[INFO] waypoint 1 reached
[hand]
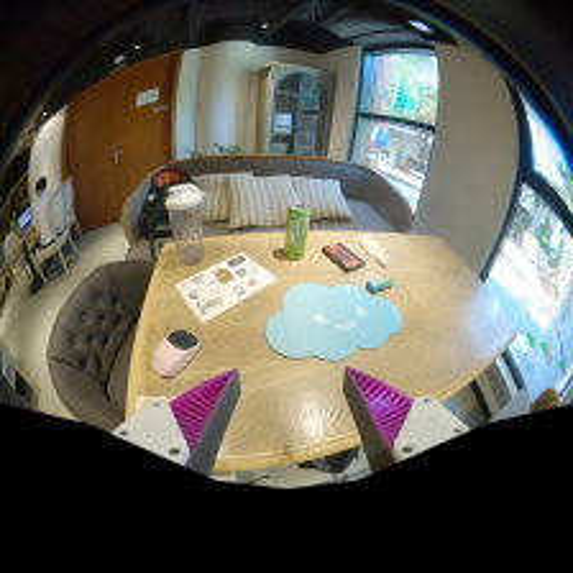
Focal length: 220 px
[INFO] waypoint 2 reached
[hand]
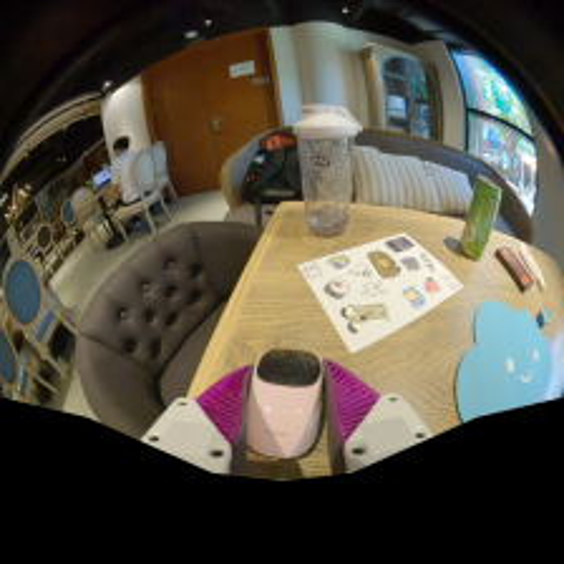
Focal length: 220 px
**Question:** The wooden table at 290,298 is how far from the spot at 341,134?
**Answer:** around 229mm

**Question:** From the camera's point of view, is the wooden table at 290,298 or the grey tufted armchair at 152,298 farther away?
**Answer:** the grey tufted armchair

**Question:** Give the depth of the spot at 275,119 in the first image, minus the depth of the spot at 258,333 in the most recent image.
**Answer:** 1795mm

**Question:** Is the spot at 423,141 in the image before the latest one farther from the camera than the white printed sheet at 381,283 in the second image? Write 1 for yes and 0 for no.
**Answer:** 1

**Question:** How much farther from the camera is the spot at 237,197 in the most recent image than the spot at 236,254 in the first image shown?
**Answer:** 435mm

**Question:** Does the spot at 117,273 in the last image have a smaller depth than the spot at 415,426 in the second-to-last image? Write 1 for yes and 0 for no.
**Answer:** 0

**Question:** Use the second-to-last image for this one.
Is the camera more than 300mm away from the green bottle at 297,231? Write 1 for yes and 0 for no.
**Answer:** 1

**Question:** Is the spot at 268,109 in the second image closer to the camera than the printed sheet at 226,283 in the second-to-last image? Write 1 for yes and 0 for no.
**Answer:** 0

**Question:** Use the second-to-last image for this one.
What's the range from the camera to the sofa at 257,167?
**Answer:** around 1449mm

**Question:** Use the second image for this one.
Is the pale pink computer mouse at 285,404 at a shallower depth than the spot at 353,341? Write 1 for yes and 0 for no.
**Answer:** 1

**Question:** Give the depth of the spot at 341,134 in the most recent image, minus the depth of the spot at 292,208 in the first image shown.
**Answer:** -297mm

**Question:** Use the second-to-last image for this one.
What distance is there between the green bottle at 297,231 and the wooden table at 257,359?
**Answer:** around 335mm

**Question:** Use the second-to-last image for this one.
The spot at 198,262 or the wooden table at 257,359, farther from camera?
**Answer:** the spot at 198,262

